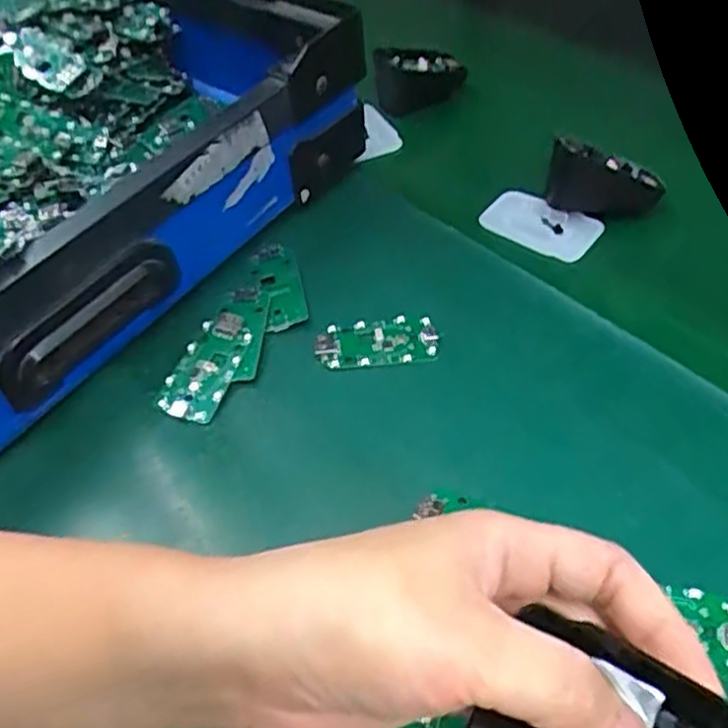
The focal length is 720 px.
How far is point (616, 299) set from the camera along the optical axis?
4.593ft

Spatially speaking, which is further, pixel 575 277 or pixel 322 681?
pixel 575 277

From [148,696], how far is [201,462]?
0.17 meters

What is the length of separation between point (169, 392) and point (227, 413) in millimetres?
32

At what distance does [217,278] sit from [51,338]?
0.335 feet

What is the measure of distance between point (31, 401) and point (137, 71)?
283mm

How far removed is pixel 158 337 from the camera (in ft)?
1.26

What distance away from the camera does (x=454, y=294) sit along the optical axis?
1.320 feet

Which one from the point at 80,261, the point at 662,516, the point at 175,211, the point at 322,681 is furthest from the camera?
the point at 175,211

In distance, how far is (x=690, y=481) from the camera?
307 mm

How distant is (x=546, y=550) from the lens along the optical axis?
0.657 ft

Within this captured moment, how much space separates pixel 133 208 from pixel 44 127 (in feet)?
0.58

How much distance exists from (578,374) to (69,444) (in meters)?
0.25

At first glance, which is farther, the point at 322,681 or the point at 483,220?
the point at 483,220

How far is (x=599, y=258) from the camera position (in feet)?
4.33

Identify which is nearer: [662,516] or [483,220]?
[662,516]

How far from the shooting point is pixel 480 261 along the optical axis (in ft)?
1.34

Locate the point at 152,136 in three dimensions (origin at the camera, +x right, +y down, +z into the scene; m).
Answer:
(-0.145, -0.156, 0.496)

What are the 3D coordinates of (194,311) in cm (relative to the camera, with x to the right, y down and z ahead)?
(-9.2, -2.9, 39.5)

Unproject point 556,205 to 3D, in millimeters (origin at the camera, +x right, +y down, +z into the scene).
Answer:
(121, -100, 457)

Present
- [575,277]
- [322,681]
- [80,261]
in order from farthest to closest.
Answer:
[575,277], [80,261], [322,681]

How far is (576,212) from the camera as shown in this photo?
0.45 meters

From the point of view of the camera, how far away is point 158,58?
0.53m
